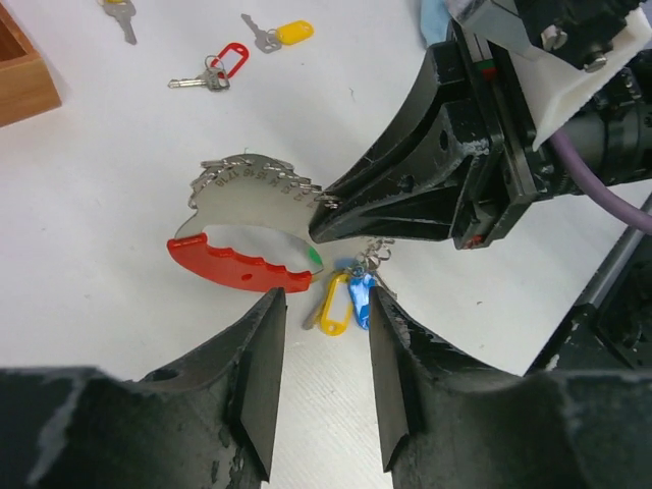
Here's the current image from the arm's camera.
- axial distance tip to the yellow tag at column 297, row 31: 13.9 inches
- axial distance tip to the red tag at column 234, row 55: 11.8 inches
- axial distance tip to the red curved strap: 2.1 inches
- required lateral move for the yellow tag at column 297, row 31: left
- sideways move to the red tag at column 234, row 55: 3.5 inches to the left
